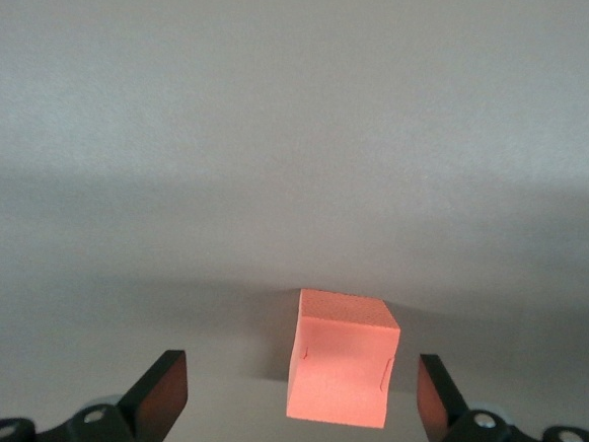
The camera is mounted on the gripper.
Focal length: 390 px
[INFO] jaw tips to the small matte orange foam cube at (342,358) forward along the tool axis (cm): 5.0
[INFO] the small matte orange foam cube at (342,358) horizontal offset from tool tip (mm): right: 18
